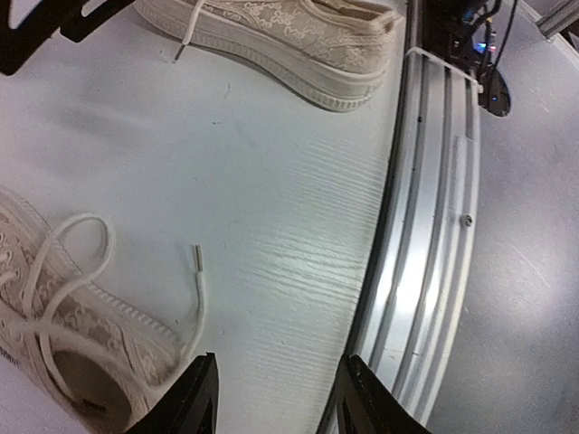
- 3D dist the point at (355, 190) to the point at (91, 155): 214 mm
- farther item, the point at (461, 352) vs the point at (516, 233): the point at (516, 233)
- the point at (261, 83) camera range: 245 mm
- 3D dist the point at (130, 24) to the point at (516, 233): 443 mm
- estimated depth of the point at (130, 24): 232 mm
- the point at (355, 190) depth: 244 mm
- depth to the point at (443, 258): 236 mm
